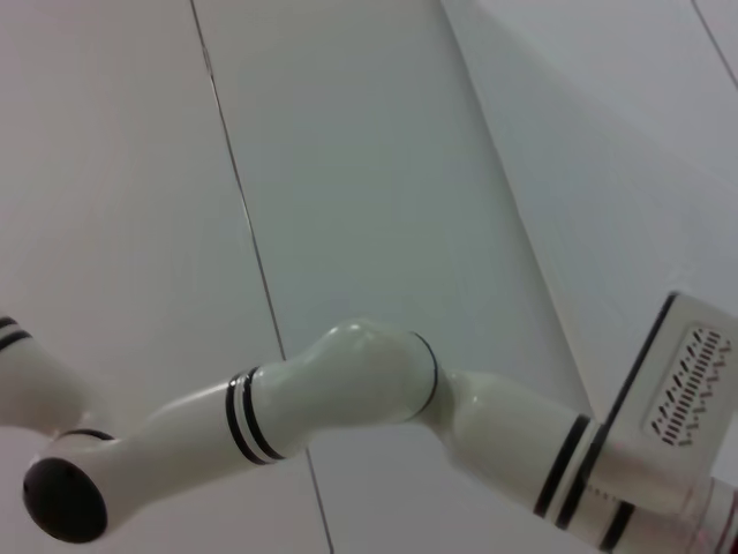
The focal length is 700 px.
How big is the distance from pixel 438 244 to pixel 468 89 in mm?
243

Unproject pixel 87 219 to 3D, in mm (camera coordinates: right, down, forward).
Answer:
(-383, -78, 931)

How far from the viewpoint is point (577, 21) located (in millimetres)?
871

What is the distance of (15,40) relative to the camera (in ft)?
3.26

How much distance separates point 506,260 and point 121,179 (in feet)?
1.75

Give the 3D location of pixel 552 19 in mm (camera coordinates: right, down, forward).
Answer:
(226, -334, 906)

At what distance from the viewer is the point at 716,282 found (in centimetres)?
73.4

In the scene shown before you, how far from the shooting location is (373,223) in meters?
0.96

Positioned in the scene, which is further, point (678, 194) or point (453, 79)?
point (453, 79)

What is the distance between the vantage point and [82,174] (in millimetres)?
948

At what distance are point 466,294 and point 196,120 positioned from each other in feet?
1.47

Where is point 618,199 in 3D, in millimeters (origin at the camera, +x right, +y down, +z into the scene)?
(288, -95, 838)

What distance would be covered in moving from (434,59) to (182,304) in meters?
0.50

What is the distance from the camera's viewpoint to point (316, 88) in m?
1.00

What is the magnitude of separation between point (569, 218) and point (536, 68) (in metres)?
0.21

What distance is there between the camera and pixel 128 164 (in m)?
0.96

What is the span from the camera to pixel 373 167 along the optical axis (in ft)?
3.22

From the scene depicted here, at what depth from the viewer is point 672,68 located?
761mm

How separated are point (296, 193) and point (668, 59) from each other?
48.5cm
